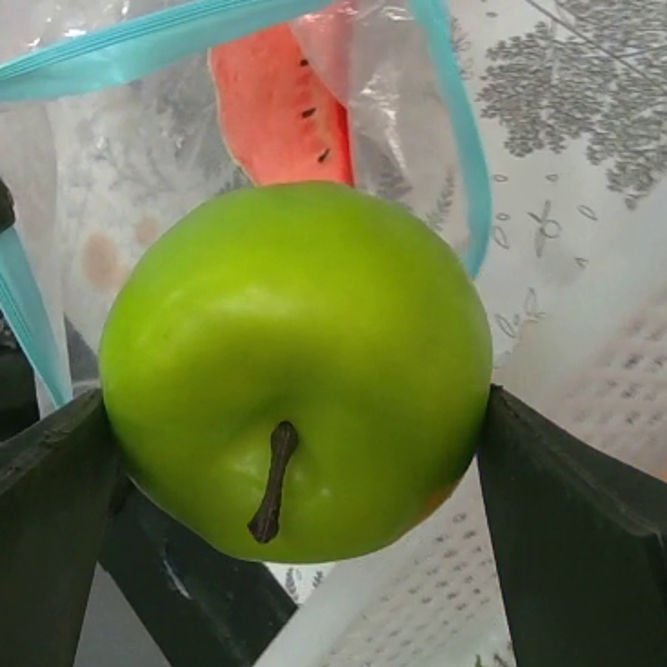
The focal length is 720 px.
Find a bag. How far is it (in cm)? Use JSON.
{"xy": [193, 28], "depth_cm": 16.2}
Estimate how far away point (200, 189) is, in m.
0.398
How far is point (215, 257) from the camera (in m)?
0.118
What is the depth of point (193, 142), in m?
0.400
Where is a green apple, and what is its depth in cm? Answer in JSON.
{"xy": [295, 349], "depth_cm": 11.3}
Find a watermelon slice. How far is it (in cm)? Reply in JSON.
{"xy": [282, 122], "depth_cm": 26.9}
